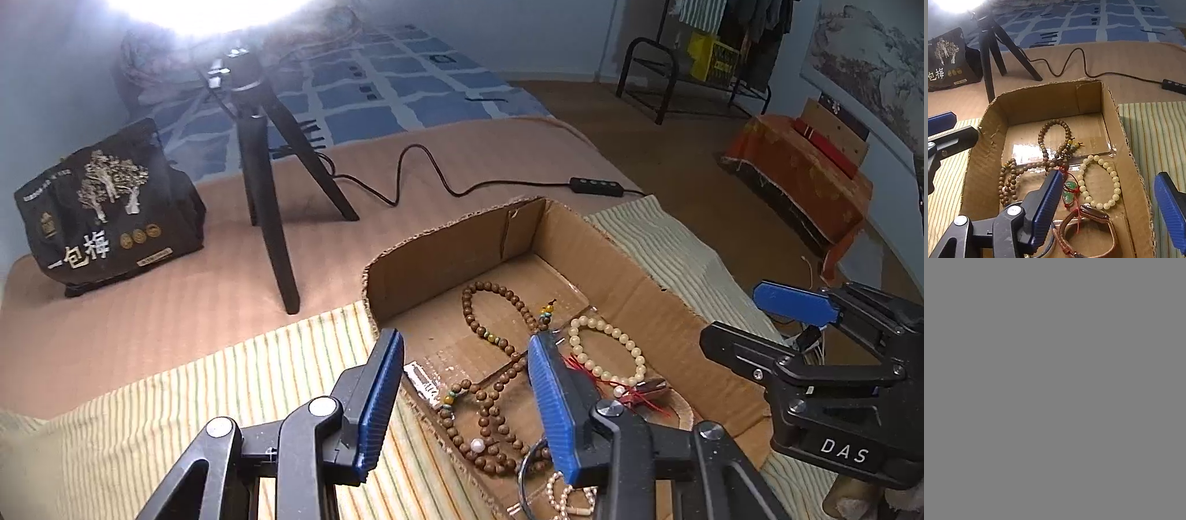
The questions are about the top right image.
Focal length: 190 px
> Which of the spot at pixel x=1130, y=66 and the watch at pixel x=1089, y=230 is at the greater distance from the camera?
spot at pixel x=1130, y=66
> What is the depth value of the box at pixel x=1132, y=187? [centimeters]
17.0
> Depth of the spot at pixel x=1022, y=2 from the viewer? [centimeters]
92.1
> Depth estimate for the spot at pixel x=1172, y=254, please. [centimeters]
14.5
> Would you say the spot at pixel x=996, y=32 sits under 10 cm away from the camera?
Nope
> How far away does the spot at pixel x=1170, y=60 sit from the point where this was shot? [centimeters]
36.2
